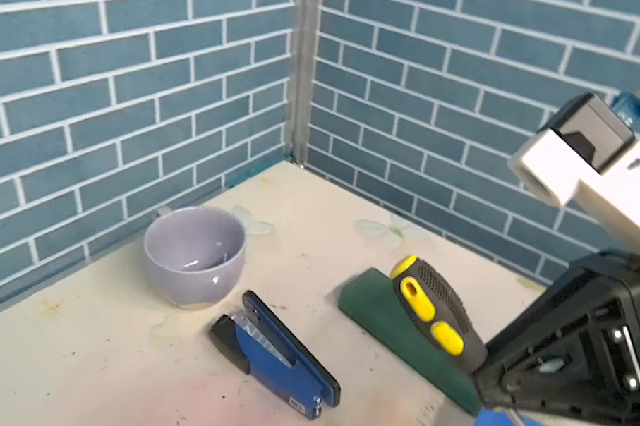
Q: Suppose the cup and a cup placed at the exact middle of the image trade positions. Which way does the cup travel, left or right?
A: Left
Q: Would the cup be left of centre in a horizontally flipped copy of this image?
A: No
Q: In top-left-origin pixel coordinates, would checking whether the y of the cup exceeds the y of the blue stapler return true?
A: No
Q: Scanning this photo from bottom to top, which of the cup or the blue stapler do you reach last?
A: The cup
